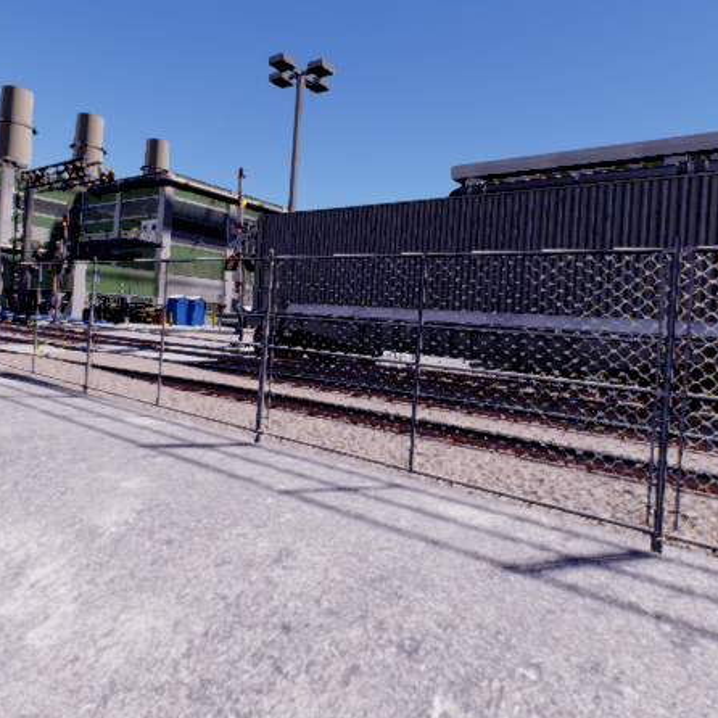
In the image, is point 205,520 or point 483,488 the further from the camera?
point 483,488

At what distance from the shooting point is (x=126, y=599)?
312 cm

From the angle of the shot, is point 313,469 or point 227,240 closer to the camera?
point 313,469

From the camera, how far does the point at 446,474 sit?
5.12m

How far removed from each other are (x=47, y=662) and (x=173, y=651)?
645 millimetres

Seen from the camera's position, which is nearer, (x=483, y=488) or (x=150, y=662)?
(x=150, y=662)

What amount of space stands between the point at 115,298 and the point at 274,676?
156 ft

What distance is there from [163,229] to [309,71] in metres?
38.0

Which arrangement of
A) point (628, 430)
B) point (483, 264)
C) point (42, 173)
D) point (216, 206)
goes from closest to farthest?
1. point (628, 430)
2. point (483, 264)
3. point (42, 173)
4. point (216, 206)

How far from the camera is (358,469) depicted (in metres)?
5.41

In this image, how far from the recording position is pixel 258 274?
13.9 m

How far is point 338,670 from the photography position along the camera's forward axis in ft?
8.20

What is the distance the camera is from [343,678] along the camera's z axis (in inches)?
96.8

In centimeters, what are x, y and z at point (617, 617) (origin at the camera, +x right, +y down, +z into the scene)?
(141, 140, 289)

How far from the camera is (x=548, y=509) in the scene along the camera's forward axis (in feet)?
14.3

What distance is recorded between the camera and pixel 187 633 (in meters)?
2.83

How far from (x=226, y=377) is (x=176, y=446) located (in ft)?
16.6

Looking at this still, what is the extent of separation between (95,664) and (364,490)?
2.48 m

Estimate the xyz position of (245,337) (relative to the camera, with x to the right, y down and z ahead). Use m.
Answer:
(-8.16, -1.73, 37.42)

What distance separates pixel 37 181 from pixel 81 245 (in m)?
28.4

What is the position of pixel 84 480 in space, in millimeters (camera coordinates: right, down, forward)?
(-2351, 1020, 4583)

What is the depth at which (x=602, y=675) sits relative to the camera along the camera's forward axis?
2.41 m

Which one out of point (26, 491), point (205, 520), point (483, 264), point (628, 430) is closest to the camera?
point (205, 520)
